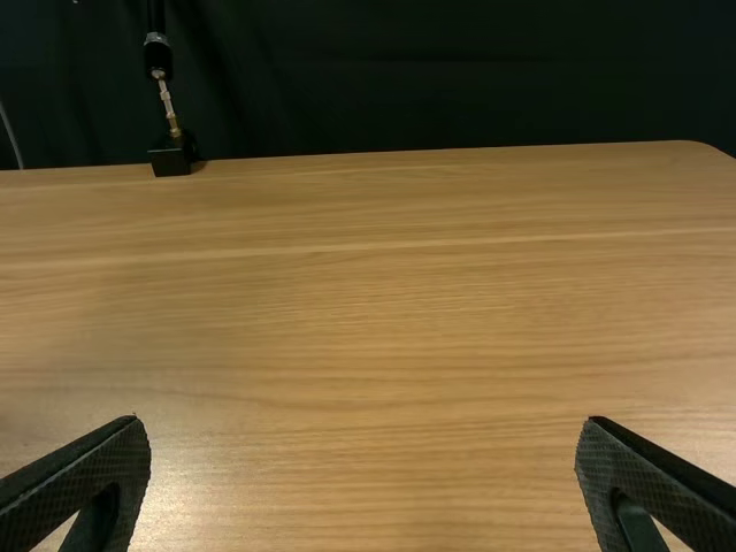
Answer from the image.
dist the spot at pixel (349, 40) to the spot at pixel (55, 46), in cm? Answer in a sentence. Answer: Going straight from the spot at pixel (349, 40) to the spot at pixel (55, 46) covers 42.5 centimeters.
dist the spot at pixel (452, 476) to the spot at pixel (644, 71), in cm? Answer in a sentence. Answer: Going straight from the spot at pixel (452, 476) to the spot at pixel (644, 71) covers 65.4 centimeters.
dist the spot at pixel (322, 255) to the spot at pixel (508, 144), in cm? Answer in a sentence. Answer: Going straight from the spot at pixel (322, 255) to the spot at pixel (508, 144) covers 42.7 centimeters.
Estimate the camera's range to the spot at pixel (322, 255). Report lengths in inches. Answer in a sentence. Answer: The estimated depth of the spot at pixel (322, 255) from the camera is 16.1 inches.
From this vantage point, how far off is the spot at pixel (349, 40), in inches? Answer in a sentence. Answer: The z-distance from the camera to the spot at pixel (349, 40) is 24.4 inches.
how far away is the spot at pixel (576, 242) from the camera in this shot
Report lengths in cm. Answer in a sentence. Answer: The spot at pixel (576, 242) is at a depth of 41.0 centimeters.
